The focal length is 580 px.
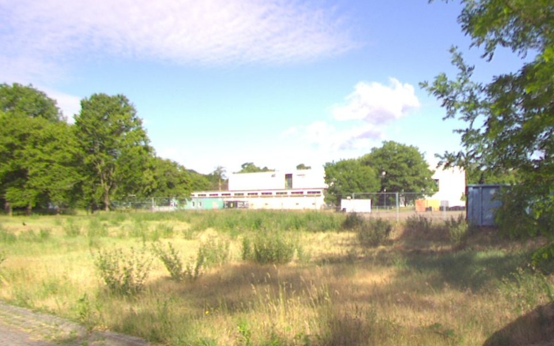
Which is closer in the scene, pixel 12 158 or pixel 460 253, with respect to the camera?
pixel 460 253

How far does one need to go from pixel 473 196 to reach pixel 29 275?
13982mm

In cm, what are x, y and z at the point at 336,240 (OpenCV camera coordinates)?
(199, 215, 1872)

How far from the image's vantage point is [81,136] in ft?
175

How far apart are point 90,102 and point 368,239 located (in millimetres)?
45352

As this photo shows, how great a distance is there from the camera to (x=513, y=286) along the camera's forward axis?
23.6 ft

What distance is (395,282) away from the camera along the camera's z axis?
9.47m

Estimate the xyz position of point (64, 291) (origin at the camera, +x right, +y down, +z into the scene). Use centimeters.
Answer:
(-318, 175, 919)

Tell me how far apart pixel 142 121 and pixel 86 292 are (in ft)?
163

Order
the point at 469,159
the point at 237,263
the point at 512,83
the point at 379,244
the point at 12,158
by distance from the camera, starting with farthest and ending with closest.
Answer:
the point at 12,158
the point at 379,244
the point at 237,263
the point at 512,83
the point at 469,159

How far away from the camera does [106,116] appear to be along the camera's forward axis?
57.4 meters

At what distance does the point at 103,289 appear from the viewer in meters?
10.2

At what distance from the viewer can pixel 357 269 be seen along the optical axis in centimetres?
1134

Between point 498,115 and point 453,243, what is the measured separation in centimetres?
692

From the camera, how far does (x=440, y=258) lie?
12.1 metres

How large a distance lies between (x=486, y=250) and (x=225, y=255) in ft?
20.8

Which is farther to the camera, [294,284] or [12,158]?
[12,158]

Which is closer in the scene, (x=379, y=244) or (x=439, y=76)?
(x=439, y=76)

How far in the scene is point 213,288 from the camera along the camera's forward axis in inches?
417

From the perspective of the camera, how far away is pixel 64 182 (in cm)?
5527

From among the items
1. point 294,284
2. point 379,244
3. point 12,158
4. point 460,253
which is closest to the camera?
point 294,284

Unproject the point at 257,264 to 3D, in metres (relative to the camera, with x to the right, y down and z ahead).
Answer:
(-0.40, 1.99, 12.94)

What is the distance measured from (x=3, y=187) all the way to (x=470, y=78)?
64827mm
